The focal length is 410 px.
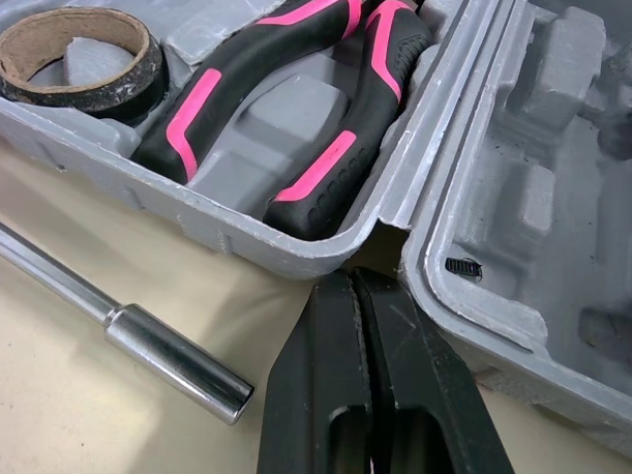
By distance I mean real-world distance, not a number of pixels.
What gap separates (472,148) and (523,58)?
6.0cm

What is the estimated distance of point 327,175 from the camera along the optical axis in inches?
3.66

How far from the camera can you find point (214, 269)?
9.9 cm

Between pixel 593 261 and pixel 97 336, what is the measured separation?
5.08 inches

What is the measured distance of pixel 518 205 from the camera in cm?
10.8

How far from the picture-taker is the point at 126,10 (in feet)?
0.43

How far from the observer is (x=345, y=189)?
3.80 inches

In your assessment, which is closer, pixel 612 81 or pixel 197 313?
pixel 197 313

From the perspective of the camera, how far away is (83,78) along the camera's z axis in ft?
0.35

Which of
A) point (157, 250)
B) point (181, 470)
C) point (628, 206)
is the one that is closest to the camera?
point (181, 470)

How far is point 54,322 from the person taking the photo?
90 millimetres

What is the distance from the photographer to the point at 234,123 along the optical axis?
0.375 feet

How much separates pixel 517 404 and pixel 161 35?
137 millimetres

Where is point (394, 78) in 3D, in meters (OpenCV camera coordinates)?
(0.022, -0.044, 0.114)

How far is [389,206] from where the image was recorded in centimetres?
8.7

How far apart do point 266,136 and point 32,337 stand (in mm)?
75

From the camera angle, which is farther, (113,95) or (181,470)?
(113,95)

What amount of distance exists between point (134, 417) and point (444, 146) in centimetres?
9.3

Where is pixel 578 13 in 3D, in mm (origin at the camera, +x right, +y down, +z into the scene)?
(98, -83, 150)

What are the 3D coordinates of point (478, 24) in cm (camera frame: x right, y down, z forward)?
(5.4, -7.0, 13.3)

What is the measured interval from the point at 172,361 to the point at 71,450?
25 mm

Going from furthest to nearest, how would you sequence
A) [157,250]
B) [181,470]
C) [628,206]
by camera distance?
[628,206], [157,250], [181,470]
